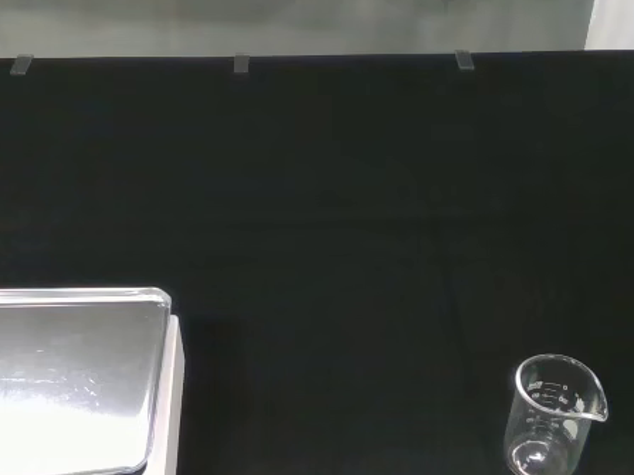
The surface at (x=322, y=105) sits 0.975 meters from the camera.
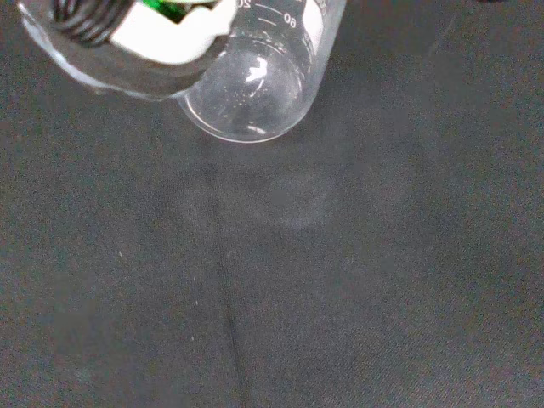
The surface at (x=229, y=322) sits 0.185 meters from the camera.
